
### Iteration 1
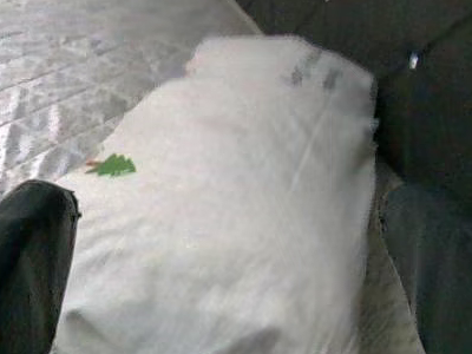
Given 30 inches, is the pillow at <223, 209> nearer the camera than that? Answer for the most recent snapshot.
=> Yes
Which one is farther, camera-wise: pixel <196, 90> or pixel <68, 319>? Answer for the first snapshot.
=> Pixel <196, 90>

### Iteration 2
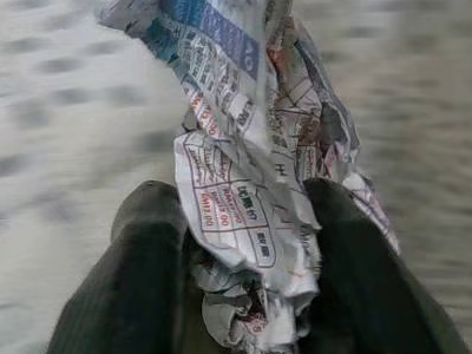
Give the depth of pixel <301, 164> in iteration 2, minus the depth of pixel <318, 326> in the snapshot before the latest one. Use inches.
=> -11.4 inches
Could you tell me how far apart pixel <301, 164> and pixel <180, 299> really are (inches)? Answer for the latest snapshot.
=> 1.7 inches
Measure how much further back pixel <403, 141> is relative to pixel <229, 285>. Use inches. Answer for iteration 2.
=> 1.5 inches
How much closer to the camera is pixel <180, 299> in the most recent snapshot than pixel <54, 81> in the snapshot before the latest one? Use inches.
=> 30.9 inches
